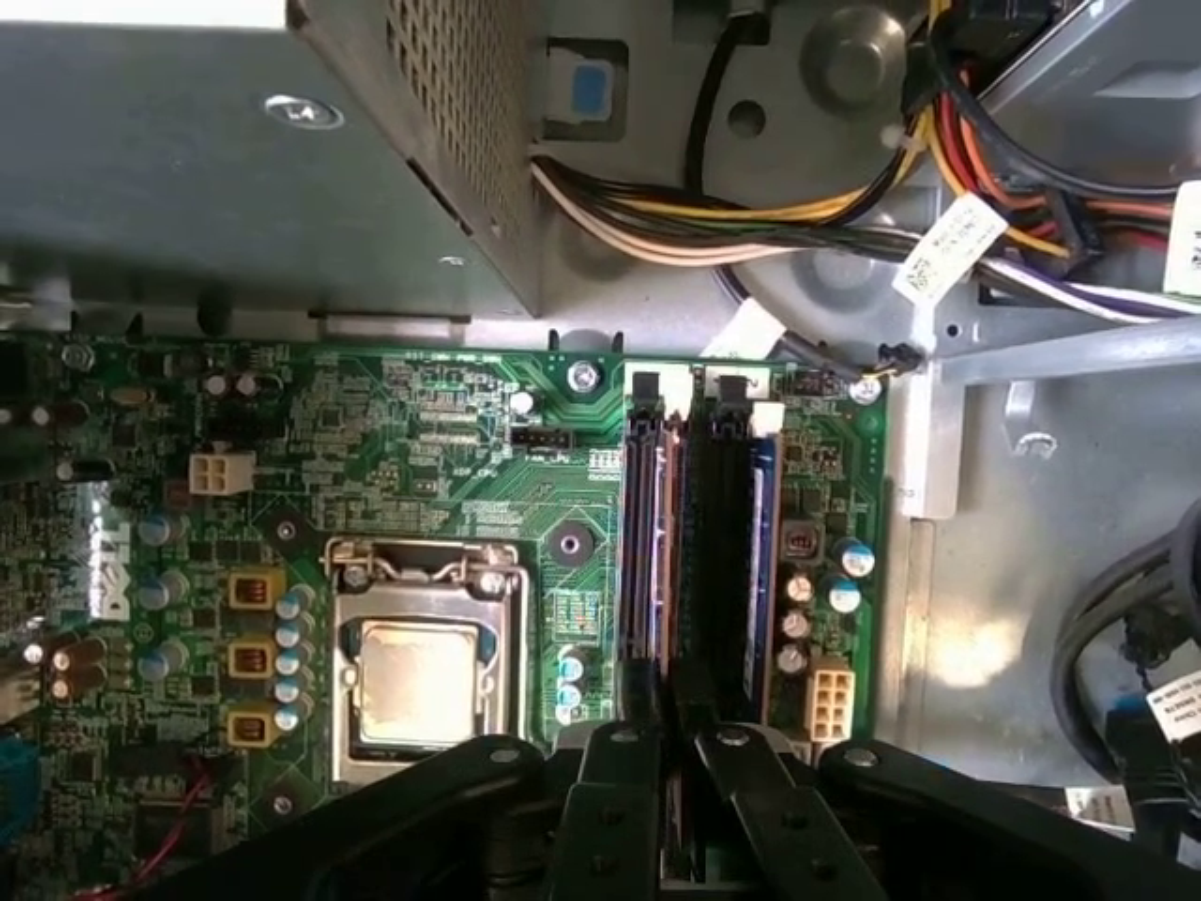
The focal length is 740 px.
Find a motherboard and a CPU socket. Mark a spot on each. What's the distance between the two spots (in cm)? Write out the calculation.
Motherboard: at (297, 567), depth ≈ 19.5 cm
CPU socket: at (432, 614), depth ≈ 19.0 cm
Offset in the image plane ≈ 3.8 cm
Depth offset = 19.5 − 19.0 = 0.5 cm
Total distance = √(offset in the image plane² + depth offset²) = √(3.8² + 0.5²) = 3.8 cm
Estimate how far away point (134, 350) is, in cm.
19.2
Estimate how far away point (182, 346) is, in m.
0.192
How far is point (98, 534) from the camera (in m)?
0.195
